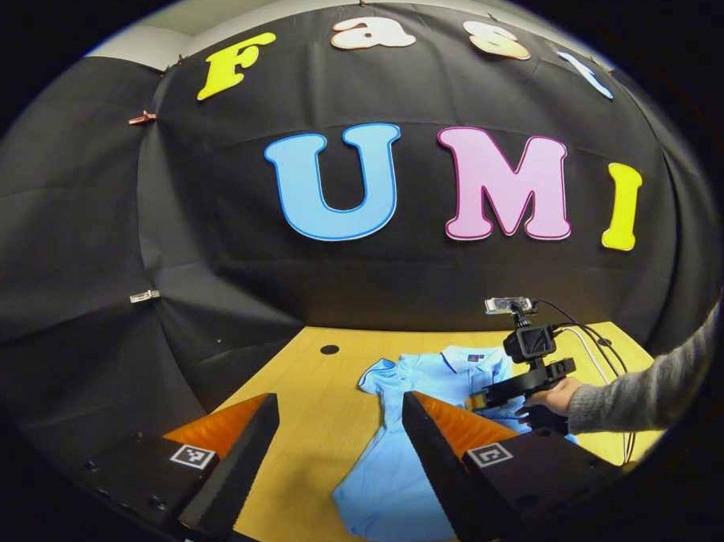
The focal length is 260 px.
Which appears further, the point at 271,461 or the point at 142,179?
the point at 142,179

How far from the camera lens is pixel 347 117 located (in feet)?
1.74

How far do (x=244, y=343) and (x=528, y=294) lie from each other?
2.934 ft

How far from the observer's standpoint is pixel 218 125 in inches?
22.63

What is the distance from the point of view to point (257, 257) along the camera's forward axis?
2.263 ft

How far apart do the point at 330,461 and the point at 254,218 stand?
2.183ft

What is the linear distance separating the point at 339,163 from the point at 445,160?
0.830 feet

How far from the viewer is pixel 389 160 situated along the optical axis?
0.55 meters

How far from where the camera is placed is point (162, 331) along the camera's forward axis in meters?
0.59

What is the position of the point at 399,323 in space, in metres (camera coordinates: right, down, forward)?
(0.114, 0.177, 0.745)

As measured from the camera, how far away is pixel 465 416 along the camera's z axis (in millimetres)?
104

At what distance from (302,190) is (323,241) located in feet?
0.52

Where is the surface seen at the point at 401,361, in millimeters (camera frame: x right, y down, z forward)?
(105, 258, 604)

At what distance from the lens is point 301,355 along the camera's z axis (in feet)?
2.11

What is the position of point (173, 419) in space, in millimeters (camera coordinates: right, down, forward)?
(-602, 551, 522)

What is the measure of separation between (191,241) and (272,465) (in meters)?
0.72

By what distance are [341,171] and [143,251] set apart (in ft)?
2.09

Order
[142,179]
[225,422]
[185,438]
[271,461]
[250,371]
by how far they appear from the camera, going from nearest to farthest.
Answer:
[185,438], [225,422], [271,461], [142,179], [250,371]

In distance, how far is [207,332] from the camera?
0.69 metres

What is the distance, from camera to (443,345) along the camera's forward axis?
663 millimetres

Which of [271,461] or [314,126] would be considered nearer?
[271,461]

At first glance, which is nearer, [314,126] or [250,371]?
[314,126]

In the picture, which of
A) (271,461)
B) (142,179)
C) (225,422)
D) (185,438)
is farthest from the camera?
(142,179)
